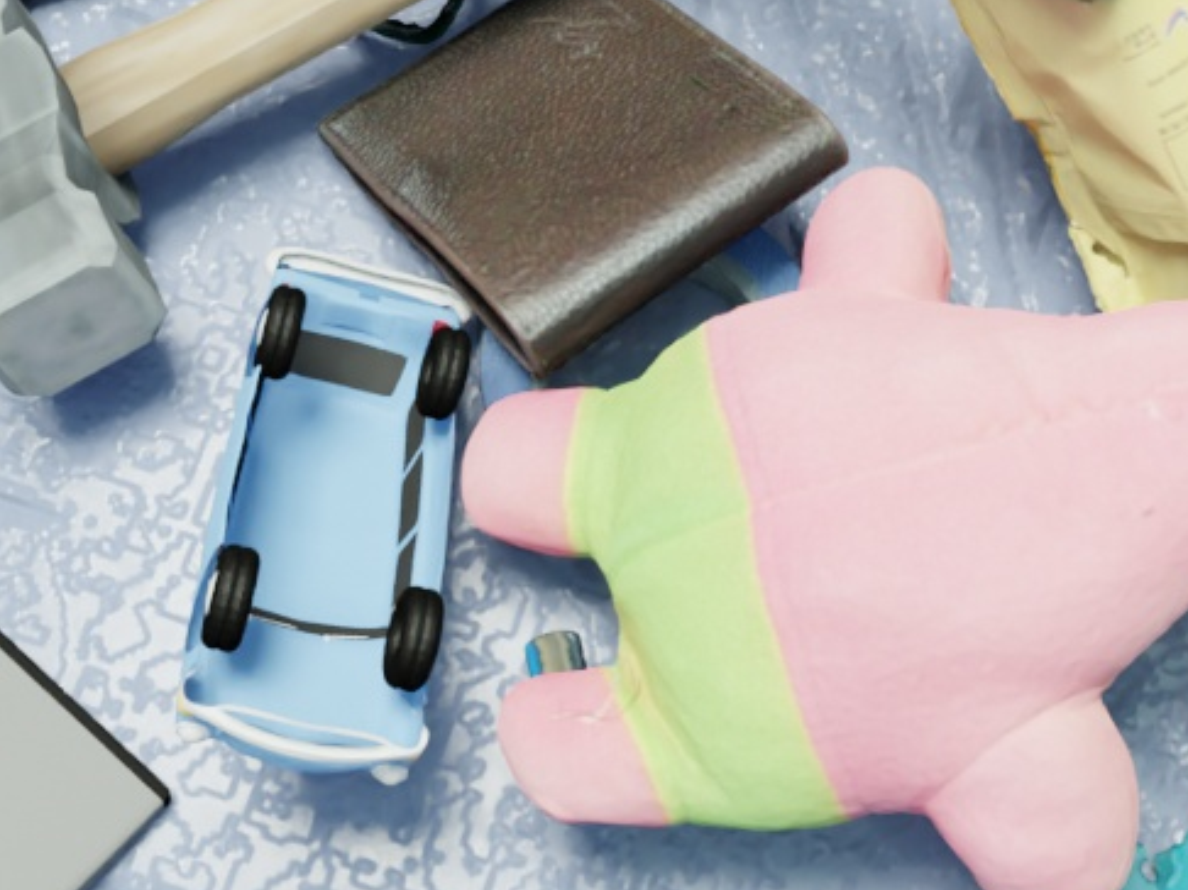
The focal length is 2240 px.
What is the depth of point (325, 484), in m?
0.52
